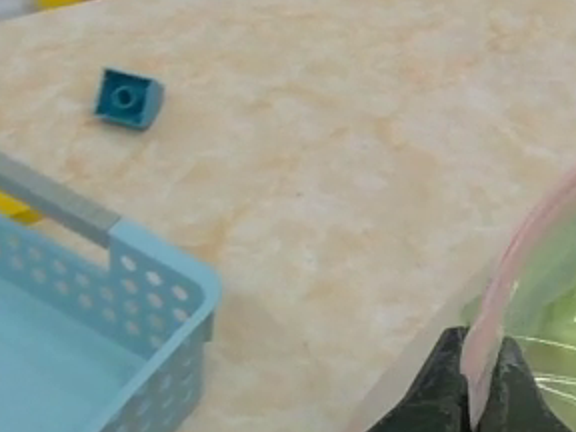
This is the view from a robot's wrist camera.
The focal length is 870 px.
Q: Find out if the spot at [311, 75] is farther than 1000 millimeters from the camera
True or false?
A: false
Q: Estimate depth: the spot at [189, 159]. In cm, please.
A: around 58 centimeters
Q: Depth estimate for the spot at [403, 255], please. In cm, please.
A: around 53 centimeters
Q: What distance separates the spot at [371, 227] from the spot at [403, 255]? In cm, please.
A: around 3 centimeters
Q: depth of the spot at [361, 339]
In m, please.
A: around 0.48 meters
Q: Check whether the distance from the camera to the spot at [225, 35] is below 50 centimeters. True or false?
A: false
